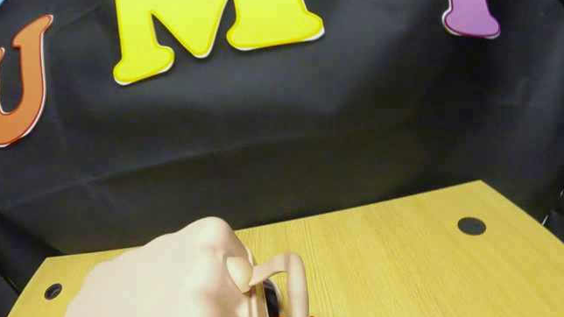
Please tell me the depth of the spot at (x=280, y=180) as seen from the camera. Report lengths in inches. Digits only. 19.1
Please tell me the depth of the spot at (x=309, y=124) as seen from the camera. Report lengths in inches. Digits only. 17.6
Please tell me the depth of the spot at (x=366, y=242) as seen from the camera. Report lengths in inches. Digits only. 17.2
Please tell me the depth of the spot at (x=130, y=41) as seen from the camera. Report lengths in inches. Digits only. 14.7
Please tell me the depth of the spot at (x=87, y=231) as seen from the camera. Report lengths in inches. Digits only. 19.4
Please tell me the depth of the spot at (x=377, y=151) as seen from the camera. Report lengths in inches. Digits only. 18.9
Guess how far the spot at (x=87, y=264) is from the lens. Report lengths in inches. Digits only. 19.2
